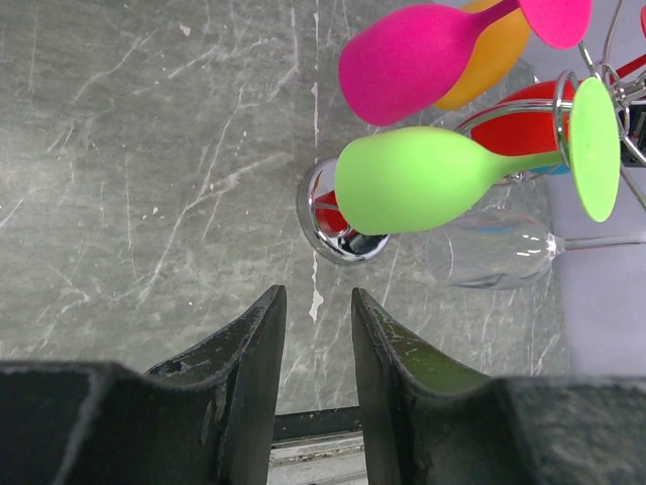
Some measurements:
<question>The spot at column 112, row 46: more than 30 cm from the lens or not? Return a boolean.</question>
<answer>true</answer>
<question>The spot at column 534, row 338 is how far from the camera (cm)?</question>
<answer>roughly 72 cm</answer>
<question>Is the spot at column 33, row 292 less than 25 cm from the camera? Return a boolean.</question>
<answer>false</answer>
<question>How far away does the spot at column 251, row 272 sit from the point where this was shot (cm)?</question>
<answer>roughly 45 cm</answer>
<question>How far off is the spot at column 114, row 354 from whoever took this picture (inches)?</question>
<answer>roughly 14 in</answer>
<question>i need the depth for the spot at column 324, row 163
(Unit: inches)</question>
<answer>roughly 20 in</answer>
